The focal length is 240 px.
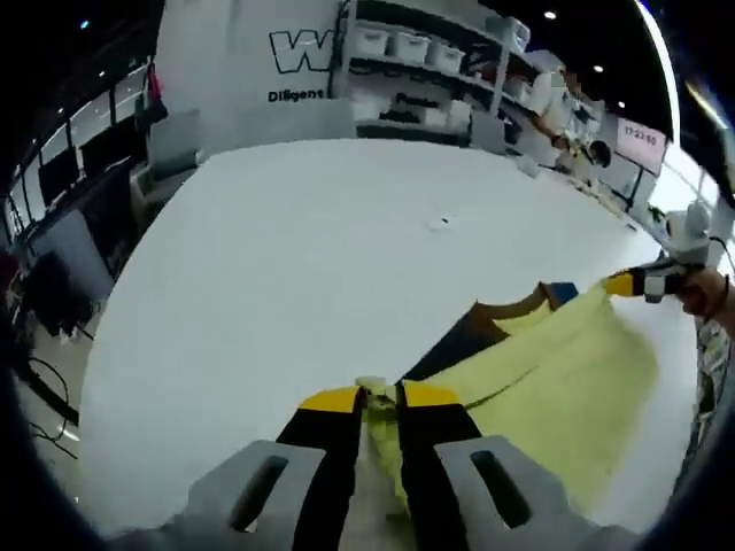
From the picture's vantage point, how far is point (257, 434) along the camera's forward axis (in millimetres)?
120

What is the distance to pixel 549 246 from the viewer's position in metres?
0.332

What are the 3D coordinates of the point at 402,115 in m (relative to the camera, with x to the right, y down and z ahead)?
(0.250, -1.360, 1.741)

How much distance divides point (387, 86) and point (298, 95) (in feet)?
2.945

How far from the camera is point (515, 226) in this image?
36.5 centimetres

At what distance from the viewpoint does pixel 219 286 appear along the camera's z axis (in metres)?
0.210

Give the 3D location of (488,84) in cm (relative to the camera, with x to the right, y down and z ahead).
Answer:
(120.6, -199.5, 173.8)

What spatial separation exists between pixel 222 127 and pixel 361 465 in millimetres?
2414

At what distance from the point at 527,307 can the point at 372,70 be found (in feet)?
8.398

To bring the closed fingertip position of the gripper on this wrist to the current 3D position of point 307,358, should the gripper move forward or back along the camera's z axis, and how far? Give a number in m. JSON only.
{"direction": "forward", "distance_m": 0.044}

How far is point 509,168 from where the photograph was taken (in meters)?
0.763

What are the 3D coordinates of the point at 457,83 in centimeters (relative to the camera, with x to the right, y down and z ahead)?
(93.8, -213.2, 195.6)

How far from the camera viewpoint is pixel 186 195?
37.2 cm

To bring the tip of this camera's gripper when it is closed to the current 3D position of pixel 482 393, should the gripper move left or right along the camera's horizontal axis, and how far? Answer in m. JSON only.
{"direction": "right", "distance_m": 0.077}

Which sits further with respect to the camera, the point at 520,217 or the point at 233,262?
the point at 520,217

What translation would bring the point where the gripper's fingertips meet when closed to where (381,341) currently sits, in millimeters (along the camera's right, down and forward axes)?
(9, 1, 61)

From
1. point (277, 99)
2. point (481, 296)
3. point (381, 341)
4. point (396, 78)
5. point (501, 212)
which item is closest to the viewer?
point (381, 341)

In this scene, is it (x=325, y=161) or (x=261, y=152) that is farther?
(x=261, y=152)

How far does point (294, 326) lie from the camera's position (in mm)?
188

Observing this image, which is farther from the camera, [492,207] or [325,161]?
[325,161]

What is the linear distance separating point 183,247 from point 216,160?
0.490 metres

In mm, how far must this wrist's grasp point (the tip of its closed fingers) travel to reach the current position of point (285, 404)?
68

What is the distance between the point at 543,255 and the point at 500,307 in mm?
176

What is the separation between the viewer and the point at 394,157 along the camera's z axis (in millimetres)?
585

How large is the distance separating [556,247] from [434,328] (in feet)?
1.034

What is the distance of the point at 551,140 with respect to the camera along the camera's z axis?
1.011 m

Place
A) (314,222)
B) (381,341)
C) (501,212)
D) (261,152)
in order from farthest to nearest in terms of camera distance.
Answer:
(261,152) → (501,212) → (314,222) → (381,341)
